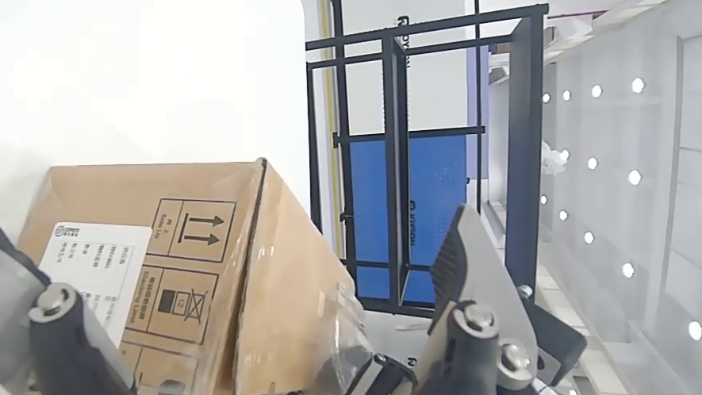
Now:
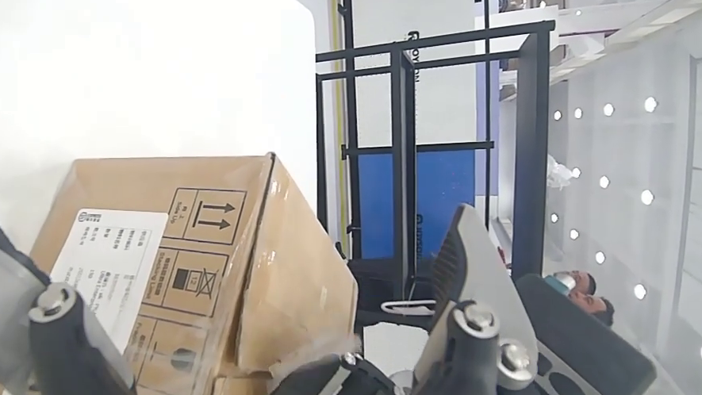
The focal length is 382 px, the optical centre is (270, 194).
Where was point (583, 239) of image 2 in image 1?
[572, 220]
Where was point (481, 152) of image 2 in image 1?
[472, 137]
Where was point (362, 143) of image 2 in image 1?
[353, 130]
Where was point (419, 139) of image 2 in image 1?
[411, 126]
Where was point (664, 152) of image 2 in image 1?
[651, 133]
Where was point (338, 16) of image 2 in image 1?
[326, 1]
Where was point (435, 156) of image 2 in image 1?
[427, 142]
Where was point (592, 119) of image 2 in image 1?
[581, 101]
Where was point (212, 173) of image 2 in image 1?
[198, 182]
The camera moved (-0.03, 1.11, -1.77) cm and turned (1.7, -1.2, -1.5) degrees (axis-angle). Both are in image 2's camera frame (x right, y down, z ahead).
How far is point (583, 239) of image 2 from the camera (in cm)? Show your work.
In image 1: (572, 220)
Lens distortion: too large to triangulate
Estimated depth ≈ 515.0 cm
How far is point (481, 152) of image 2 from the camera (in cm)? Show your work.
In image 1: (472, 137)
Lens distortion: small
Without the rotation = (472, 137) rotated by (-1.7, 1.2, 1.5) degrees = (483, 153)
Shift in x = 483 - 481 = 2 px, too small to triangulate
Estimated depth ≈ 281.6 cm
